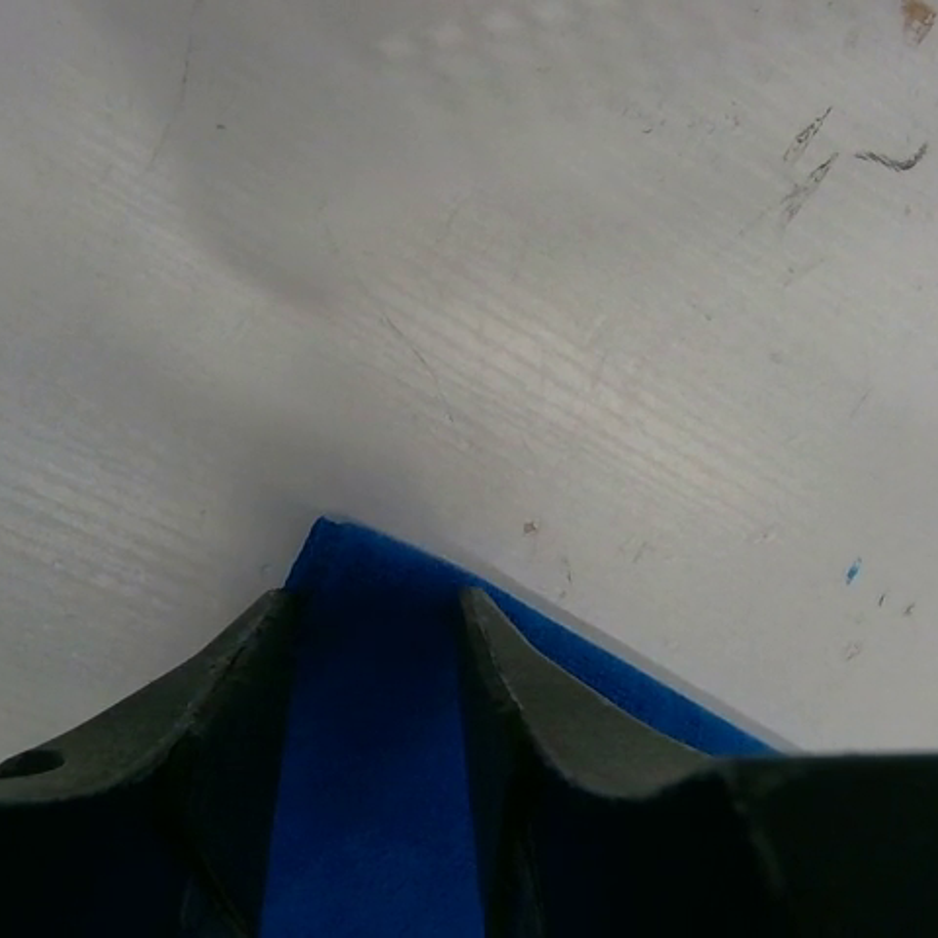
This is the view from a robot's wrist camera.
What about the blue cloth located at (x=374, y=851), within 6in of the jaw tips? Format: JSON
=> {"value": true}
